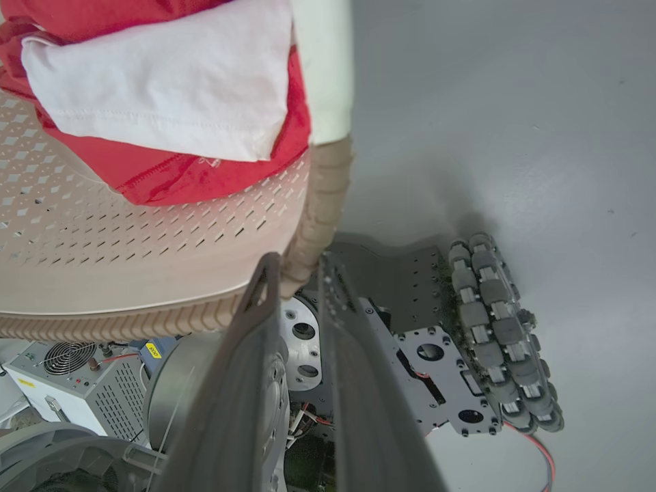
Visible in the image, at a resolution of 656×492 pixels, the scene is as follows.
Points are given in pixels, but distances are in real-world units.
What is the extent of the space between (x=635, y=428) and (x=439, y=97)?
567mm

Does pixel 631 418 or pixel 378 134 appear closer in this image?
pixel 378 134

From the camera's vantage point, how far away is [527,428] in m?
0.312

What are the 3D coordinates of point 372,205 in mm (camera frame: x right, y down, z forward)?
(54, -51, 429)

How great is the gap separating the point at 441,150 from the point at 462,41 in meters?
0.104

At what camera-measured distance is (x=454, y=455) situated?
0.654 metres

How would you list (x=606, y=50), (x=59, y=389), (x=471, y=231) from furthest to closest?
(x=59, y=389) > (x=471, y=231) > (x=606, y=50)

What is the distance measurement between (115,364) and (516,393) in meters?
0.703

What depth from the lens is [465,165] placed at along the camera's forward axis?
0.384m

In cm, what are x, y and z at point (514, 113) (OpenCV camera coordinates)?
(18.3, -13.1, 34.9)

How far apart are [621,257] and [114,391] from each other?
33.67 inches

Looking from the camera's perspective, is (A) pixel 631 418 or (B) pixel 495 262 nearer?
(B) pixel 495 262

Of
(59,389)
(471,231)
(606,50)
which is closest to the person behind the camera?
(606,50)

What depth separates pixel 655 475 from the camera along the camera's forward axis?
56.8 centimetres

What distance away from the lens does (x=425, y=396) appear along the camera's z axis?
38.6cm

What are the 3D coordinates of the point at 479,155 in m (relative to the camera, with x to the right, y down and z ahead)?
(0.159, -0.097, 0.376)

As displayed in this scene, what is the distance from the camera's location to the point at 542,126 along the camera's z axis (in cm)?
35.0

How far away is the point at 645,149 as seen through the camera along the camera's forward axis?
34.2 centimetres

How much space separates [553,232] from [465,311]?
0.176 metres

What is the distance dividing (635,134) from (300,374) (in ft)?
1.416

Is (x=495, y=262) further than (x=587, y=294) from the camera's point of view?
No

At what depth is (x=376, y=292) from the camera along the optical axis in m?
0.388

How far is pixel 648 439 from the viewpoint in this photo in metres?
0.532
